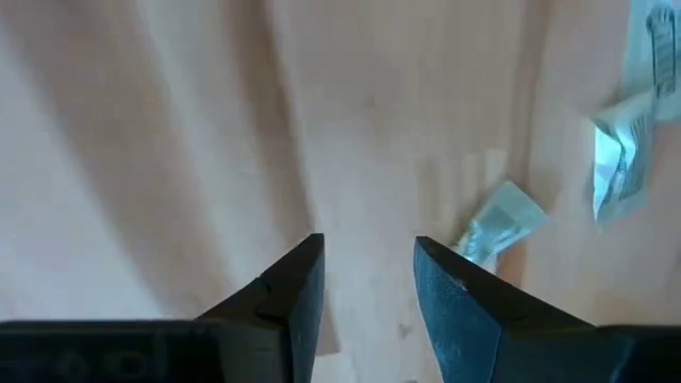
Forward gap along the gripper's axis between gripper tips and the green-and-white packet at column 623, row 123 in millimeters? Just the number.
44

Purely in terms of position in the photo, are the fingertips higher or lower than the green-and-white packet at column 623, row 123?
lower

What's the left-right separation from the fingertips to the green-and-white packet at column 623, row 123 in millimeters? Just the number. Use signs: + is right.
104

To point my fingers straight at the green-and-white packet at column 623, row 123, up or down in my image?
up

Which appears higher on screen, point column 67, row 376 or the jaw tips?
the jaw tips

